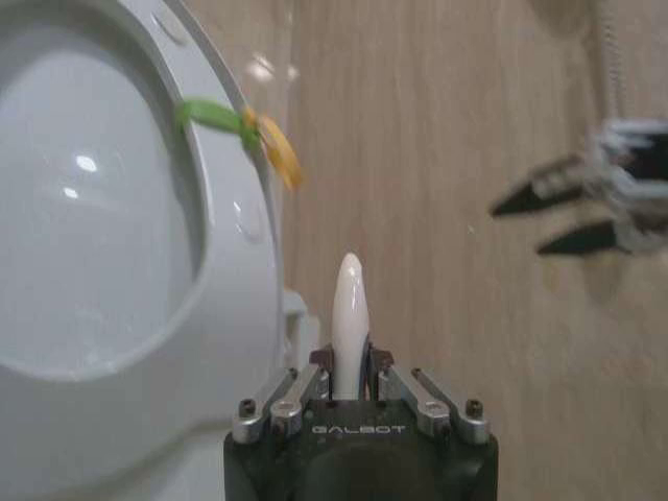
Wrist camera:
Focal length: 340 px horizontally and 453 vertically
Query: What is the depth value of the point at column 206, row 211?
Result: About 36.1 cm.
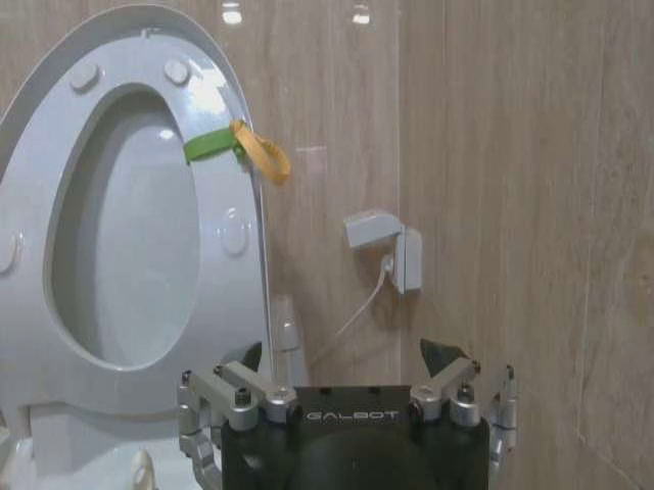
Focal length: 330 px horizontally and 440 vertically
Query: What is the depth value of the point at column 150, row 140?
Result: About 51.8 cm.
